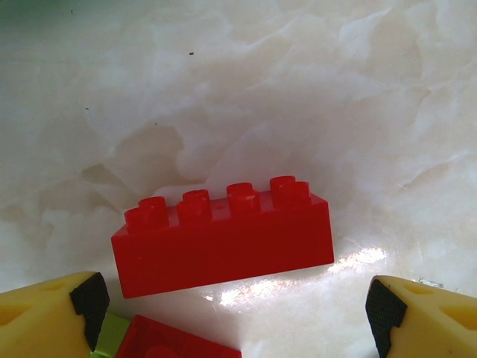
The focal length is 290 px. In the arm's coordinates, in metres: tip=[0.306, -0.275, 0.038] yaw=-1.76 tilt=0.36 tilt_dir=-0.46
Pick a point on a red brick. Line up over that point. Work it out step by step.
Red brick: pixel (224, 239)
Where the gripper would land: (229, 259)
Offset right in the image ≈ -0.004 m
Offset up in the image ≈ 0.019 m
Image right, in the arm's axes = (cos(yaw), sin(yaw)) = (cos(-1.76), sin(-1.76)) = (-0.188, -0.982)
Image up, in the arm's axes = (-sin(yaw), cos(yaw)) = (0.982, -0.188)
Move = offset right × image right + offset up × image up = -0.004 × (-0.188, -0.982) + 0.019 × (0.982, -0.188) = (0.019, 0.000) m
Goal = tip + move = (0.306, -0.275) + (0.019, 0.000) = (0.325, -0.275) m
Length of the move = √(0.019² + 0.000²) = 0.019 m
Lined up before the move (within 0.02 m)? 0.019 < 0.02, so yes
